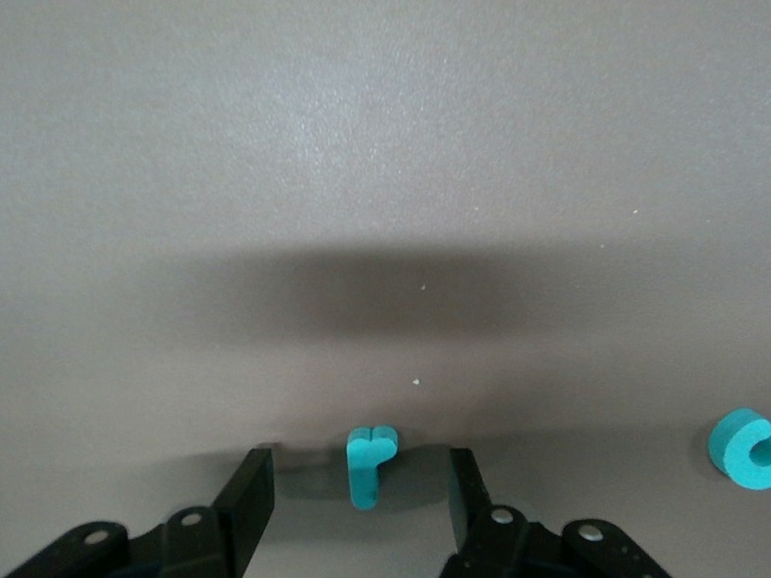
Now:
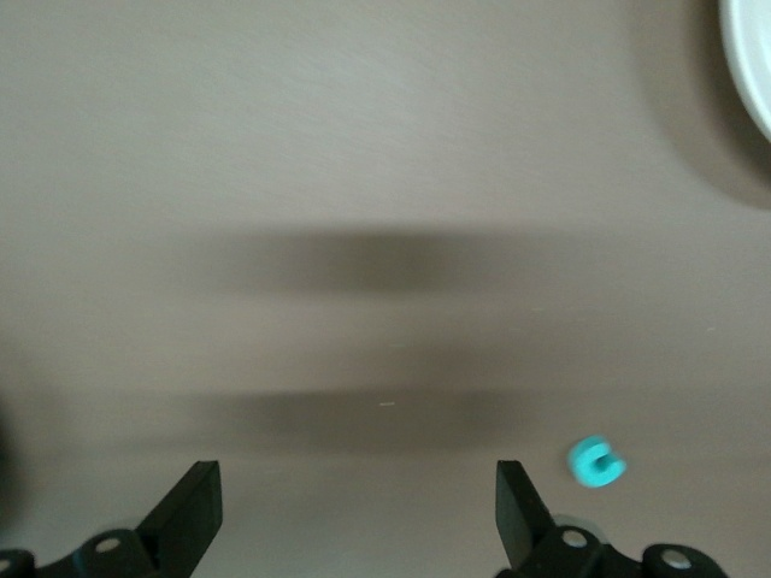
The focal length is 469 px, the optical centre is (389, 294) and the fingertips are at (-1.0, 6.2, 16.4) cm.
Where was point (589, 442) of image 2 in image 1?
[734, 422]
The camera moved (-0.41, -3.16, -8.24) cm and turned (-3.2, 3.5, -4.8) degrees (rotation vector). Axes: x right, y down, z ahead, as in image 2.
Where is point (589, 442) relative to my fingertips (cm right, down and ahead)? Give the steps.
Same point in image 1: (734, 422)
Lens distortion: small
With the camera's turn undone = (734, 422) rotated by (3.2, -3.5, 4.8) degrees = (677, 415)
Disparity in x = 677 - 589 = 88 px
Pixels from centre = 677 - 389 = 288 px
Depth = (focal length * move right - pixels from centre * move ahead) / disparity = (469 * (-0.41) - 288 * (-8.24)) / 88 = (-192.29 - (-2373.12)) / 88 = 2180.83 / 88 = 24.8 cm
Right of the camera = (x - centre x) * depth / focal length = (589 - 389) * 24.8 / 469 = 10.6 cm
Down from the camera = (y - centre y) * depth / focal length = (442 - 294) * 24.8 / 469 = 7.8 cm
Offset = (right, down, depth) - fingertips = (10.6, 7.8, 24.8) - (-1.0, 6.2, 16.4) = (11.6, 1.6, 8.4) cm
Would the fingertips close on that exact spot? no
